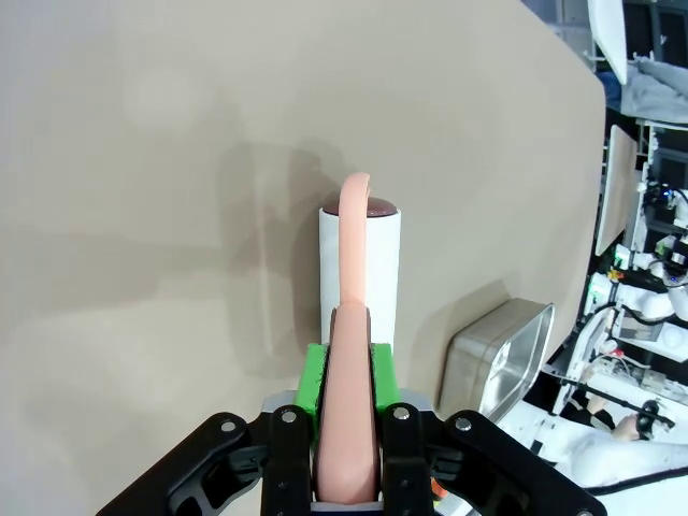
camera to the spot at column 511, row 456 distance pls
Measure in centimeters.
About 8.6 cm.
camera to the spot at column 527, row 266 distance pls
Measure in centimeters.
About 48.3 cm.
camera to the spot at column 618, row 206 distance pls
Measure in centimeters.
About 169.8 cm.
camera to the spot at column 367, row 418 distance pls
Measure in centimeters.
About 10.7 cm.
camera to the spot at column 661, row 291 distance pls
Measure in centimeters.
About 140.9 cm.
camera to the spot at column 598, row 116 distance pls
Measure in centimeters.
About 64.7 cm.
From where this photo was taken, how far away is the spot at column 606, row 496 in centimeters?
Looks like 56.2 cm.
how far between the spot at column 511, row 456 and the spot at column 661, row 291
Measure in centimeters.
About 197.6 cm, straight-line.
